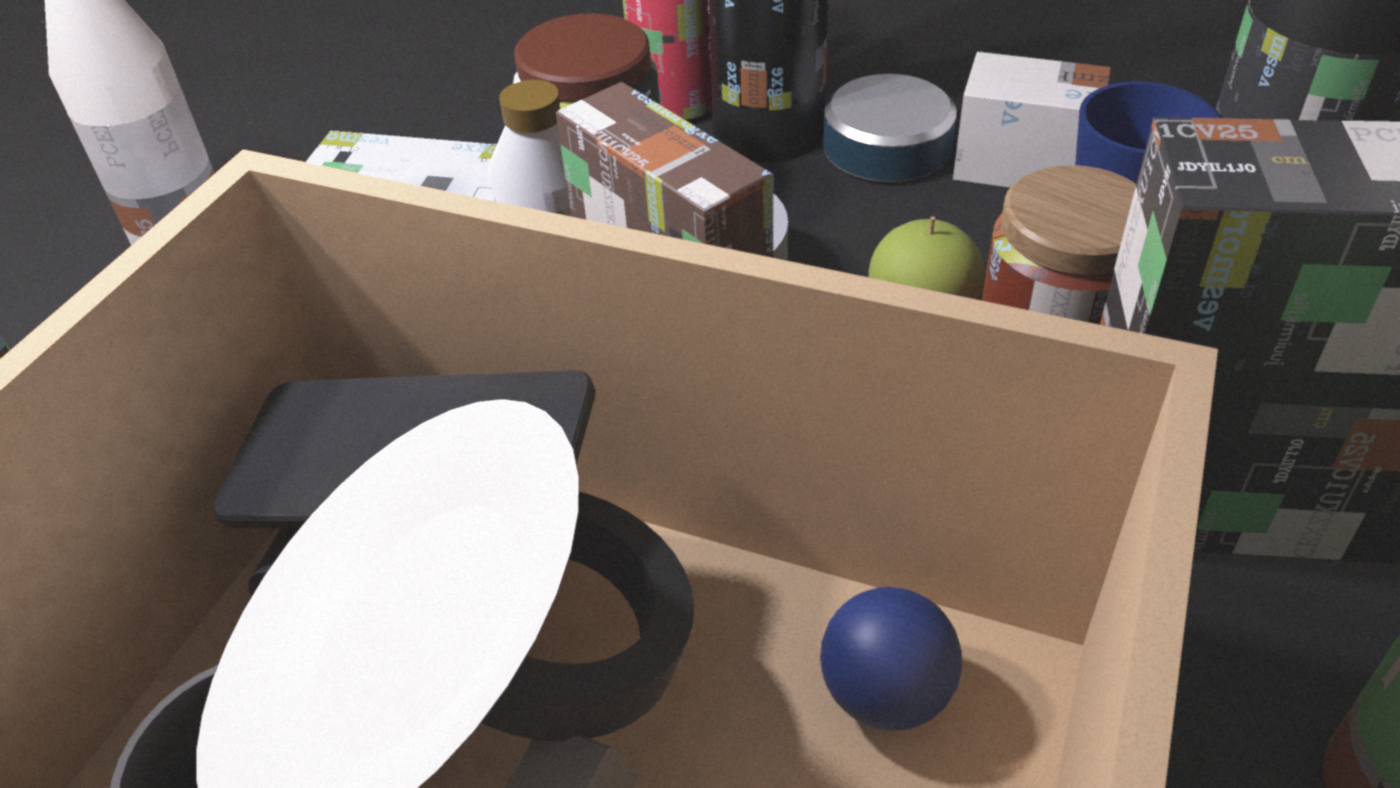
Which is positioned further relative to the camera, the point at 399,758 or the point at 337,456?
the point at 337,456

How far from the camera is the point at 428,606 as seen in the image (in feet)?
1.315

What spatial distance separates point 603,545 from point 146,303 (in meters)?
0.204

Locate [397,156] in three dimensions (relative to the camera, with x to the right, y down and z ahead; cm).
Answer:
(-20.4, -16.0, 79.3)

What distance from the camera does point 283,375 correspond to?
21.76 inches

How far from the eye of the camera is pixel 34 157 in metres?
0.830

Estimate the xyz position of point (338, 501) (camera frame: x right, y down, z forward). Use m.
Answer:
(-0.140, 0.042, 0.456)

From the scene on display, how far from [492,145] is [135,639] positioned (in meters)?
0.416

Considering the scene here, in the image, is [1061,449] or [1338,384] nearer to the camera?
[1061,449]

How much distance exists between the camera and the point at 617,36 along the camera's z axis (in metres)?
0.662

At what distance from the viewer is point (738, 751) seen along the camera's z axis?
480mm

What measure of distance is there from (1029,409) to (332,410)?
0.284 meters

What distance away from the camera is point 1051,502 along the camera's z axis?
456 mm

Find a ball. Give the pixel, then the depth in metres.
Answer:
[891, 658], 0.448 metres

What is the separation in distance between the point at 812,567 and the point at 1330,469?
8.84 inches

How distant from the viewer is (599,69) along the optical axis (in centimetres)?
63.7

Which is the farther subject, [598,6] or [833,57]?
[598,6]

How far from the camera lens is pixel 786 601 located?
531 millimetres

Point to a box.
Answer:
(1021, 116)
